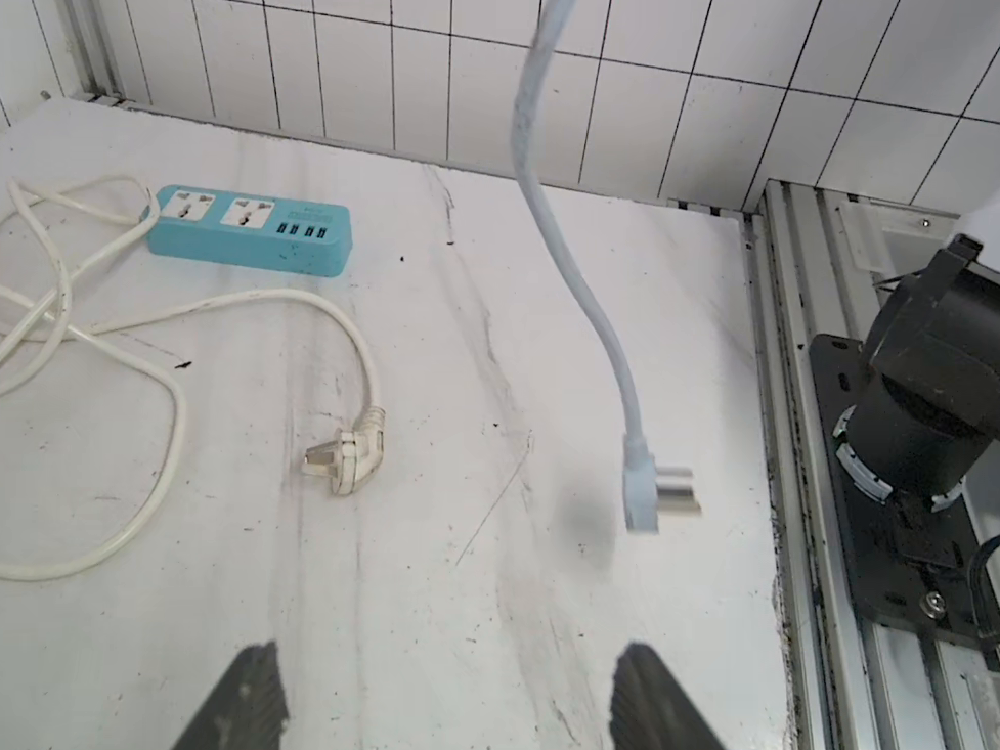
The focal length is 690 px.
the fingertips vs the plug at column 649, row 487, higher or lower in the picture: lower
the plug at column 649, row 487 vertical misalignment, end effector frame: 6.7 inches down
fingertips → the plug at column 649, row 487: 11.9 inches
